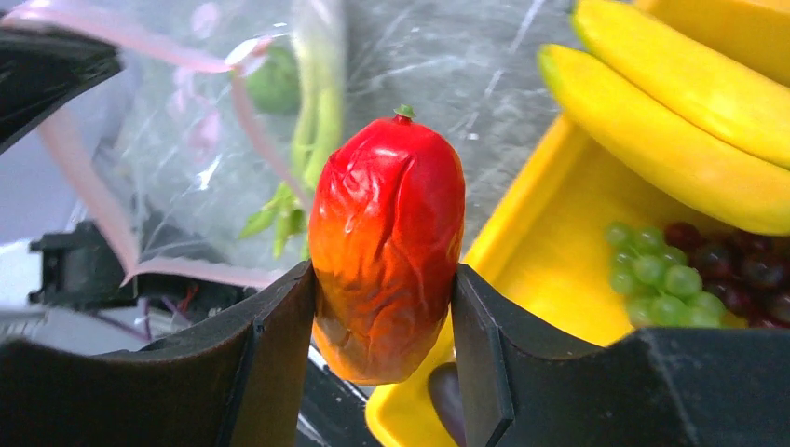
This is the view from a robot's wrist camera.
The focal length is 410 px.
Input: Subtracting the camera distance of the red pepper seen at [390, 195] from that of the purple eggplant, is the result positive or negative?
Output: positive
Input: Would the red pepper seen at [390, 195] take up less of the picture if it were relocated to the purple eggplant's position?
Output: yes
